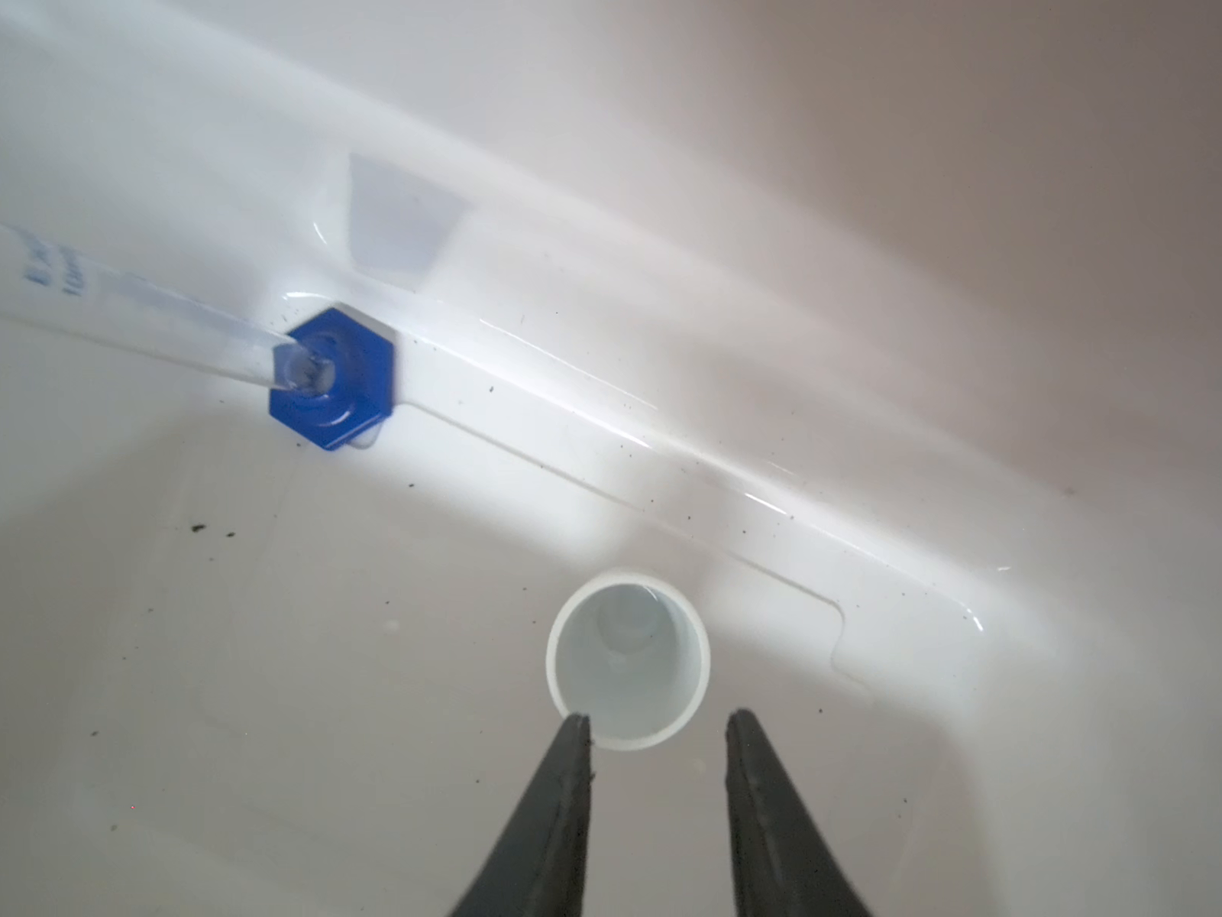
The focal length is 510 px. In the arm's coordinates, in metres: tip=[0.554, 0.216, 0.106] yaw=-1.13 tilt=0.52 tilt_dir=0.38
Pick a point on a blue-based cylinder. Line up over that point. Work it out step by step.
Blue-based cylinder: at (331, 388)
Going straight down, the gripper lands at: (644, 621)
Gap right in the image ≈ -0.099 m
Gap up in the image ≈ 0.072 m
Image right, in the arm's axes = (cos(yaw), sin(yaw)) = (cos(-1.13), sin(-1.13)) = (0.427, -0.904)
Image up, in the arm's axes = (-sin(yaw), cos(yaw)) = (0.904, 0.427)
Move = gap right · image right + gap up · image up = -0.099 · (0.427, -0.904) + 0.072 · (0.904, 0.427) = (0.023, 0.120) m
Target = tip + move = (0.554, 0.216) + (0.023, 0.120) = (0.577, 0.336) m
Distance to move = √(0.023² + 0.120²) = 0.122 m
Lined up already (within 0.02 m)? 0.122 ≥ 0.02, so no
